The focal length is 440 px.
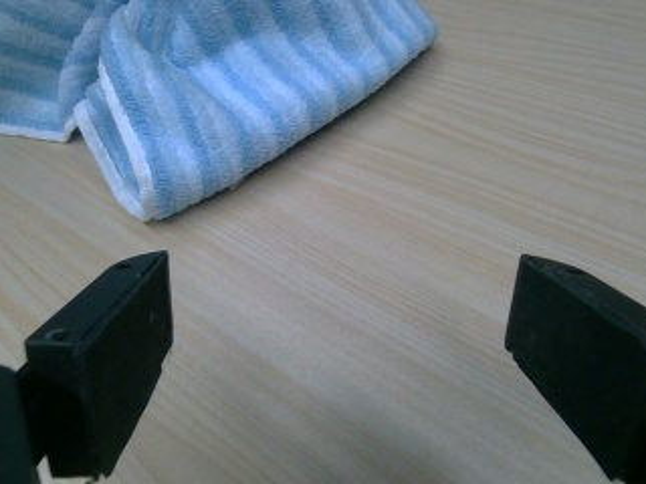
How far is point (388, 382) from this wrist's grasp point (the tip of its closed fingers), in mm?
49

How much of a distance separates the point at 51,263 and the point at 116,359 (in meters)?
0.120

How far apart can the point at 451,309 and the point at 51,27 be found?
0.228 m

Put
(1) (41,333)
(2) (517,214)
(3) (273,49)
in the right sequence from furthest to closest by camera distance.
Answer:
(3) (273,49), (2) (517,214), (1) (41,333)

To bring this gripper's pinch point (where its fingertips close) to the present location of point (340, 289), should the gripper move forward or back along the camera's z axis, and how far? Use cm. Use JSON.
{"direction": "forward", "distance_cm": 4.9}

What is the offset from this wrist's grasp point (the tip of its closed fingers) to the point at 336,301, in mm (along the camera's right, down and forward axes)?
(3, 13, 46)

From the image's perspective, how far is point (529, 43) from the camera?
0.896 ft

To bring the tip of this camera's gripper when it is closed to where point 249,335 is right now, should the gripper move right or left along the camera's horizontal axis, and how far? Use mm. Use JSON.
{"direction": "left", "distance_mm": 27}

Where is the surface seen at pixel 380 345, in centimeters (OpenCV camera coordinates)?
(1.9, 3.5, 14.8)

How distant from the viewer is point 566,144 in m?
0.214

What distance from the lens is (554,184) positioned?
7.74 inches

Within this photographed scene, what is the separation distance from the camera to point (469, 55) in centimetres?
26.5

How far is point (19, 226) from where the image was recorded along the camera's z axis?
17.8cm

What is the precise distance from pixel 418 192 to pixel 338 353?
3.29 inches

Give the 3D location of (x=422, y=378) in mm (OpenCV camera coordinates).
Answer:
(31, 43, 141)

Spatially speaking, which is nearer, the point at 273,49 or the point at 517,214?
the point at 517,214

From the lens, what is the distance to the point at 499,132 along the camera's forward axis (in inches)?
8.65

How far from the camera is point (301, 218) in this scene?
18.3 cm

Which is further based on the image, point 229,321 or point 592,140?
point 592,140

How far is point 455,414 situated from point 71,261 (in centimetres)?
15.0

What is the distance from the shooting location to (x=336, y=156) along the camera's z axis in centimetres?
20.8

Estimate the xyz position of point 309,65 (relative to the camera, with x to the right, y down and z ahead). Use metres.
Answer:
(-0.006, -0.084, 0.207)

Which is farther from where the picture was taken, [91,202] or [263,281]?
[91,202]

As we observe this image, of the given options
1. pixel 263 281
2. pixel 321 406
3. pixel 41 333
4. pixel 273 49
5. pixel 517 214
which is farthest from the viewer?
pixel 273 49

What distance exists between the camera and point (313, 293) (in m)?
0.160

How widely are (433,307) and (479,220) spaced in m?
0.048
